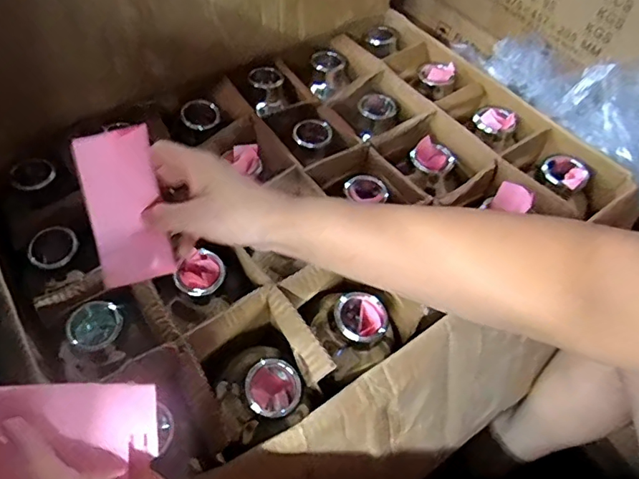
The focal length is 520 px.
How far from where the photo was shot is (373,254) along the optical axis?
0.377 m

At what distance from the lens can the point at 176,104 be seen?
723 mm

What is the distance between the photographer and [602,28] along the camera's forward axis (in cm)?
70.6

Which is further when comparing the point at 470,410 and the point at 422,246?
the point at 470,410

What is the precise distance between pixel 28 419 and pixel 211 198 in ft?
0.616

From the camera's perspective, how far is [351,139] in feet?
2.180

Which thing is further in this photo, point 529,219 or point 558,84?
point 558,84

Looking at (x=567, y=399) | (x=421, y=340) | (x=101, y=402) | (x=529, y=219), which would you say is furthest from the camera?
(x=567, y=399)

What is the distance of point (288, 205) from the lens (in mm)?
374

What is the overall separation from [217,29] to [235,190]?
15.14 inches

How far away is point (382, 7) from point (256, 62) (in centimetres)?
23.1

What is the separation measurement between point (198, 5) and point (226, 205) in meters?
0.386

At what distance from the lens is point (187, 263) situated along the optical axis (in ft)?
1.716

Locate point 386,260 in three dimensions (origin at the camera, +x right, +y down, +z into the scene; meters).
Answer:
(0.046, 0.015, 0.378)

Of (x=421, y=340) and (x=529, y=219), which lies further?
(x=421, y=340)

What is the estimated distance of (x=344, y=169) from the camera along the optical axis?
637 millimetres

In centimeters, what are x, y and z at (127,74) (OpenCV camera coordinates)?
(-23.8, -20.4, 62.0)

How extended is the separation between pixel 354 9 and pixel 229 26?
22.3 centimetres

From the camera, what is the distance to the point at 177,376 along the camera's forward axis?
1.500ft

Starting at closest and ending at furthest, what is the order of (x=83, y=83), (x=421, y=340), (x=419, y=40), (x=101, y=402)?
(x=101, y=402) → (x=421, y=340) → (x=83, y=83) → (x=419, y=40)

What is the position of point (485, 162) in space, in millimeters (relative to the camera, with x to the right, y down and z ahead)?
(206, -98, 685)

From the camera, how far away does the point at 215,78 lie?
2.347 feet

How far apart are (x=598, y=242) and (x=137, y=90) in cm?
53.6
